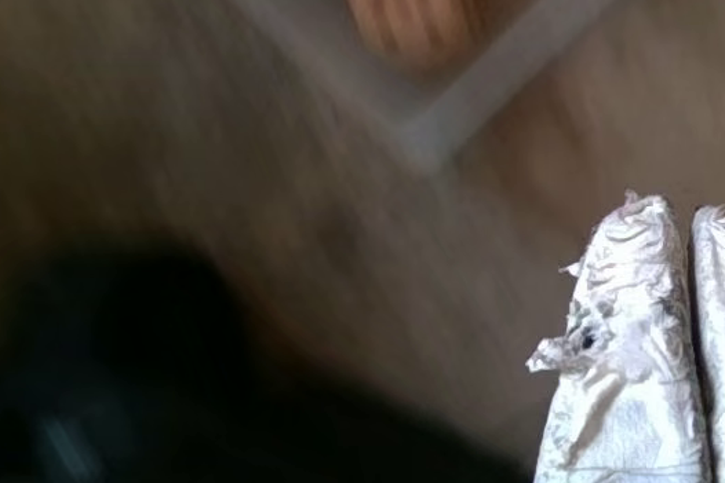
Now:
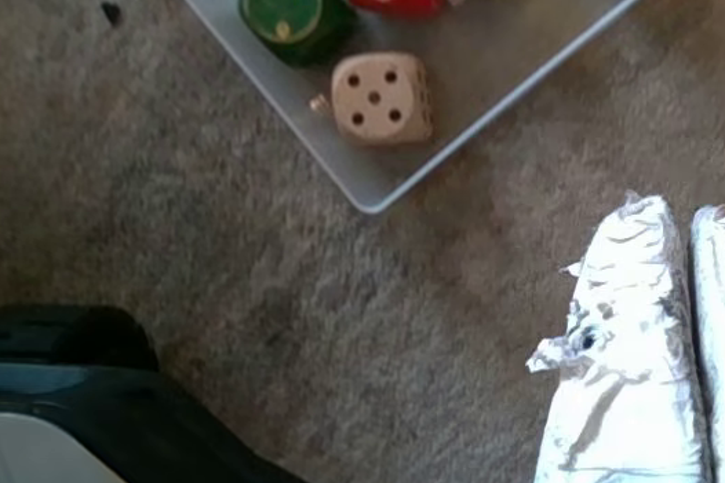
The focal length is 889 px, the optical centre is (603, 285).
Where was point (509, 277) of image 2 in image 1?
[586, 178]
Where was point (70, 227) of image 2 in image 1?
[97, 139]
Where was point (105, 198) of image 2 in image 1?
[125, 106]
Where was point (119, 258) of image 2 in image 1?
[155, 169]
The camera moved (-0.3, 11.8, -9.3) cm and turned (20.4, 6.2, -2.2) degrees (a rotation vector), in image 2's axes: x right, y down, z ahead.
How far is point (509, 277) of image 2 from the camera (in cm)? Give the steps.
Match in image 1: (586, 178)
Lens distortion: small
With the camera's turn undone = (586, 178) rotated by (-20.4, -6.2, 2.2) degrees = (485, 497)
Parallax in y = 497 - 277 = 220 px
Pixels from centre = 497 - 285 = 212 px
Depth = (focal length * move down - pixels from centre * move ahead) / parallax = (889 * 11.8 - 212 * (-9.3)) / 220 = (10490.2 - (-1971.6)) / 220 = 12461.8 / 220 = 56.6 cm
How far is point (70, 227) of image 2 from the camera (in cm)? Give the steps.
Match in image 1: (97, 139)
Lens distortion: small
With the camera's turn undone = (97, 139) rotated by (-20.4, -6.2, 2.2) degrees = (-40, 437)
Parallax in y = 437 - 227 = 210 px
Pixels from centre = 437 - 285 = 152 px
Depth = (focal length * move down - pixels from centre * move ahead) / parallax = (889 * 11.8 - 152 * (-9.3)) / 210 = (10490.2 - (-1413.6)) / 210 = 11903.8 / 210 = 56.7 cm
